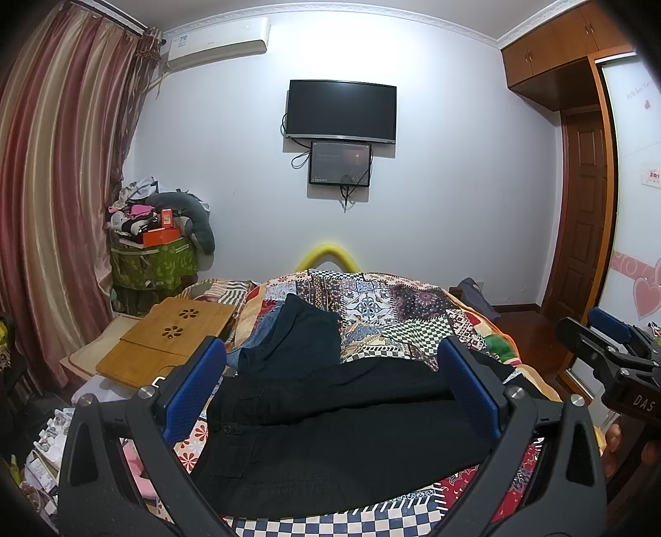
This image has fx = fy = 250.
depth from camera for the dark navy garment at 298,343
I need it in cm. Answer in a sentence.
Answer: From where the picture was taken, the dark navy garment at 298,343 is about 66.9 cm away.
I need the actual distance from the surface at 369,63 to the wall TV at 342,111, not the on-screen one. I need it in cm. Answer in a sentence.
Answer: Measured in 3D, the distance from the surface at 369,63 to the wall TV at 342,111 is 48.8 cm.
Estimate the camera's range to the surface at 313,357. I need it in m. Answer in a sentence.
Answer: From the viewpoint of this photo, the surface at 313,357 is 0.625 m away.
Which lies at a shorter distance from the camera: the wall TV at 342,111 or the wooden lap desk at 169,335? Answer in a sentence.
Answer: Between the wall TV at 342,111 and the wooden lap desk at 169,335, the lens is nearest to the wooden lap desk.
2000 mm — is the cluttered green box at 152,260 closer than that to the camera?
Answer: Yes.
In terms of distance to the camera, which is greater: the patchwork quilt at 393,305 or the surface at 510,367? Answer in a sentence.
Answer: Checking the patchwork quilt at 393,305 against the surface at 510,367, the farther from the camera turns out to be the patchwork quilt at 393,305.
